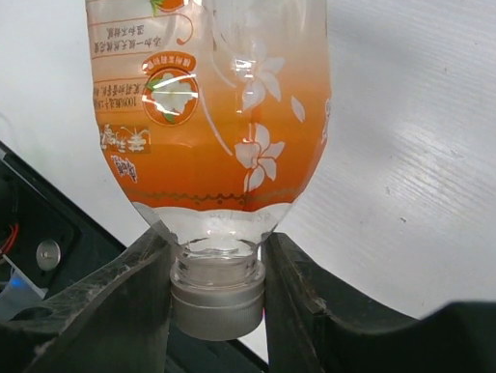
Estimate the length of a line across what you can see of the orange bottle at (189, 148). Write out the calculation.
Real size ≈ 5.8 cm
Edge pixels: (102, 151), (324, 144)
Size in the image = sqrt((324 - 102)^2 + (151 - 144)^2) = 222 px
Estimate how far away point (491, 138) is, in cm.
27.4
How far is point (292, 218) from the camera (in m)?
0.32
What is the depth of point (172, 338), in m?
0.34
